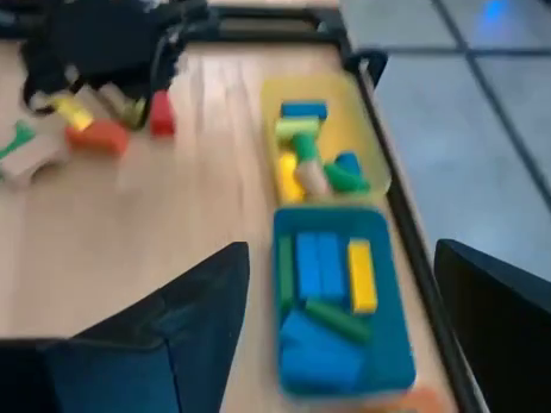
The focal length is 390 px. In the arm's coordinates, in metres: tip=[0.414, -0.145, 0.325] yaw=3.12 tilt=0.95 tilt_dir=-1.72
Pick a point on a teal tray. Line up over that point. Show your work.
Teal tray: at (380, 371)
Where the gripper would land: (249, 394)
Gap right in the picture ≈ 0.128 m
Gap up in the picture ≈ 0.022 m
Picture right, in the arm's axes = (cos(yaw), sin(yaw)) = (cos(3.12), sin(3.12)) = (-1.000, 0.022)
Picture up, in the arm's axes = (-sin(yaw), cos(yaw)) = (-0.022, -1.000)
Move = gap right × picture right + gap up × picture up = 0.128 × (-1.000, 0.022) + 0.022 × (-0.022, -1.000) = (-0.128, -0.019) m
Goal = tip + move = (0.414, -0.145) + (-0.128, -0.019) = (0.286, -0.164) m
Distance to move = √((-0.128)² + (-0.019)²) = 0.129 m
Lined up before moving (within 0.02 m)? 0.129 ≥ 0.02, so no
